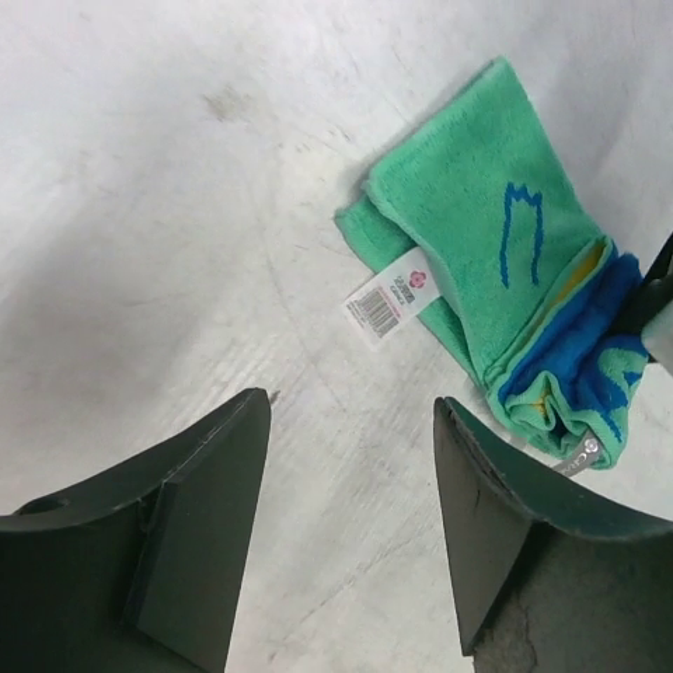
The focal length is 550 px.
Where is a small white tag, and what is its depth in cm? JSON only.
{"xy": [403, 288], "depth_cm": 28.1}
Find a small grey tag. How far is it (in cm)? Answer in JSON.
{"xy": [589, 447], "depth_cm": 28.0}
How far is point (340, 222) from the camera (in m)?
0.26
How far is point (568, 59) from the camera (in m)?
0.32
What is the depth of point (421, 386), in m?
0.29
